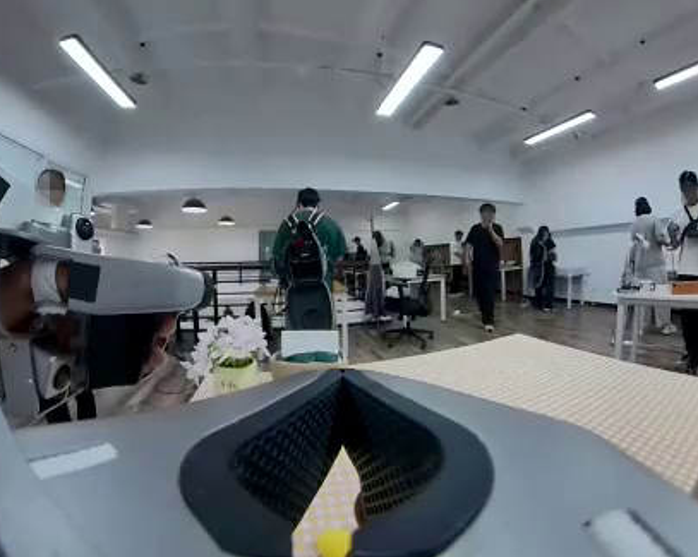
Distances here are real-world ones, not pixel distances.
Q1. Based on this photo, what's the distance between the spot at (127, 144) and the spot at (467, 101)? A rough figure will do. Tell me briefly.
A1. Just about 5.3 m.

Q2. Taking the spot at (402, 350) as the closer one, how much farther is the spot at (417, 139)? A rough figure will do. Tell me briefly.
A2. 1.0 m farther.

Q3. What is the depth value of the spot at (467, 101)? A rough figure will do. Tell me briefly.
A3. Approximately 3.3 m.

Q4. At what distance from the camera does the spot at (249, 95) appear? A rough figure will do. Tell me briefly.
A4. Around 3.2 m.

